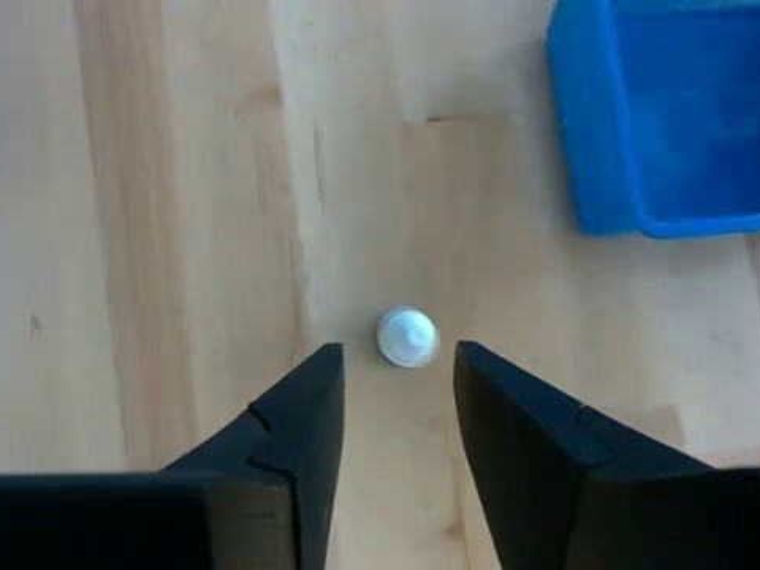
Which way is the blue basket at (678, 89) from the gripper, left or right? Right.
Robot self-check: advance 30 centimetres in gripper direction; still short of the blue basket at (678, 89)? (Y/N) N.
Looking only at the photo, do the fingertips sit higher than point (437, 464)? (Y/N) Y.
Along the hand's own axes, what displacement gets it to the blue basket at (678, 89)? Right 12.1 centimetres, up 5.7 centimetres, forward 13.0 centimetres.
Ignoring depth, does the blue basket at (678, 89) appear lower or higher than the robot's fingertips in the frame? Higher.
